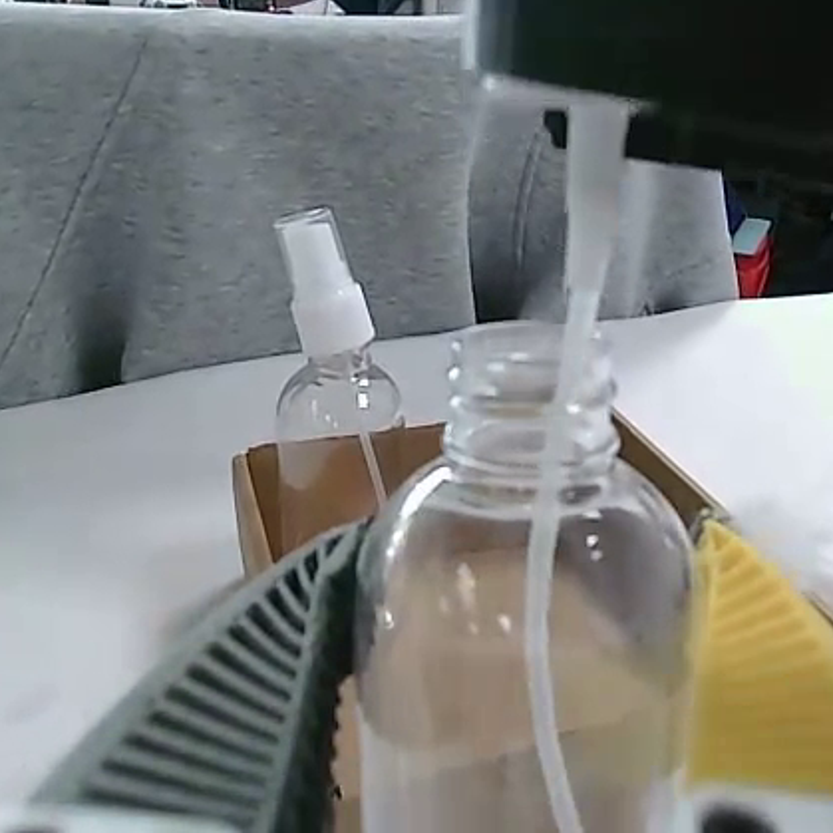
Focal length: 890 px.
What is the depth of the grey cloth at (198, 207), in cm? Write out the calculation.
Physical size ~ 18.5 cm
Opposite edges: (198, 12), (198, 364)
Apparent size = 364 - 12 = 352 px
Distance = focal length * physical size / apparent size = 890 * 18.5 / 352 = 46.8 cm
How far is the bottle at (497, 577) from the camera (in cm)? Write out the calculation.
Physical size ~ 4.0 cm
Opposite edges: (358, 577), (690, 577)
Apparent size = 690 - 358 = 332 px
Distance = focal length * physical size / apparent size = 890 * 4.0 / 332 = 10.7 cm
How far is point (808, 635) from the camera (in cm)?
9.5
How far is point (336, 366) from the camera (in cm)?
30.2
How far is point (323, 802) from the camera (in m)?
0.085
